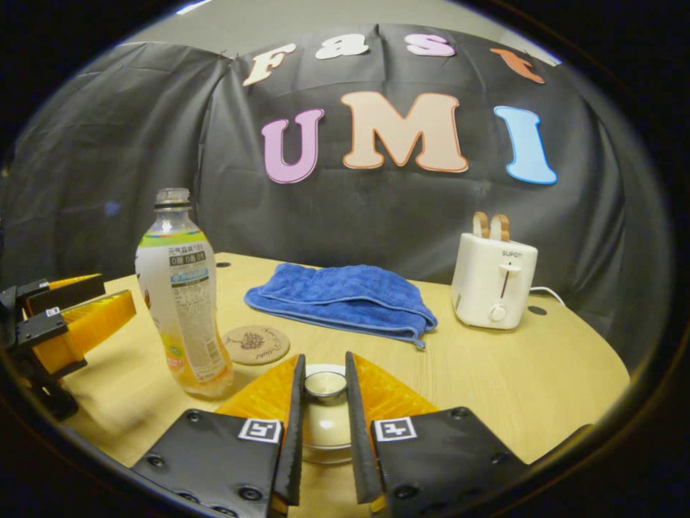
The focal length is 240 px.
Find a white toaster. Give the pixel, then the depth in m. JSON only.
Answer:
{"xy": [495, 277], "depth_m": 0.318}

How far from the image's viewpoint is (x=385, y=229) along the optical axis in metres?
0.701

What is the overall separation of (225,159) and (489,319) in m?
1.182

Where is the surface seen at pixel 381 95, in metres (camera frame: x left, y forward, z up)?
(-0.137, 0.596, 0.637)

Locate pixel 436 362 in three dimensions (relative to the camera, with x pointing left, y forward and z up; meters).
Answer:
(-0.124, 0.261, -0.153)

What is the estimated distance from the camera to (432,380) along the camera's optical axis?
0.224 metres

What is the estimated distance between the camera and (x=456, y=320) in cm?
38.4

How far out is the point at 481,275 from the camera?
0.334m

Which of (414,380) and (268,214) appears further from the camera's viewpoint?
(268,214)

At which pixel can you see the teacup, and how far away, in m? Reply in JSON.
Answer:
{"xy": [325, 432], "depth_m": 0.079}

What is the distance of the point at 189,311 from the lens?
13.1 centimetres

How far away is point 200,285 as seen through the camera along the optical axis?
13.5 cm

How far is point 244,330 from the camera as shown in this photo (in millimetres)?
295

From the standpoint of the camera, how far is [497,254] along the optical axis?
12.29 inches

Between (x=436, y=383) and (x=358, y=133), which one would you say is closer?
(x=436, y=383)

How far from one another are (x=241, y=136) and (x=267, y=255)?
2.112ft

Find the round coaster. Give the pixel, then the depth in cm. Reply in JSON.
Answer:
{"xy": [256, 344], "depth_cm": 26.4}

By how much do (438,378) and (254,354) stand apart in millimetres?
226

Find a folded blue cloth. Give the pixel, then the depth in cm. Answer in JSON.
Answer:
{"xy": [344, 295], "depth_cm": 38.6}

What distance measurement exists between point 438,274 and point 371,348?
0.444 meters

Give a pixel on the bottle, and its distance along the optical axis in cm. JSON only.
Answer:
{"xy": [183, 309], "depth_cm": 12.8}

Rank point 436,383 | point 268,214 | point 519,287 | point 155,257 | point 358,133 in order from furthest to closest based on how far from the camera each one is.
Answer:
point 268,214, point 358,133, point 519,287, point 436,383, point 155,257
